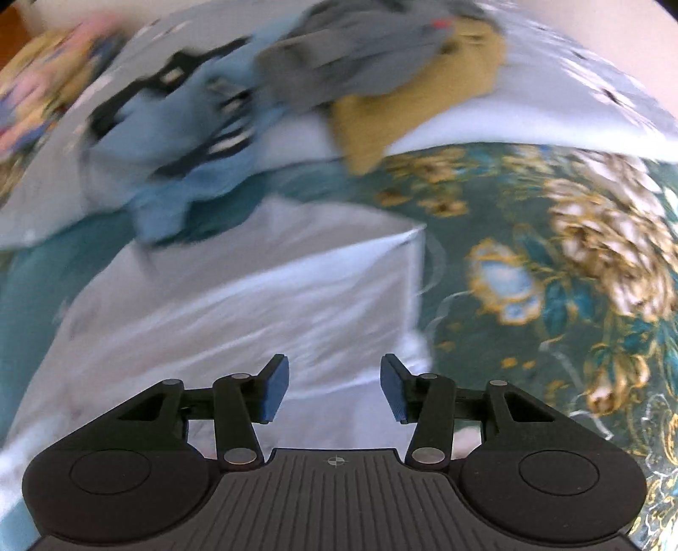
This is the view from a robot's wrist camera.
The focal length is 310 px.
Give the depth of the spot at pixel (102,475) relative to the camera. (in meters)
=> roughly 0.040 m
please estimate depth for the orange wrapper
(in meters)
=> orange wrapper not found
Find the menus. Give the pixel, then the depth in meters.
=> no menus visible
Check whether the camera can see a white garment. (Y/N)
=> Y
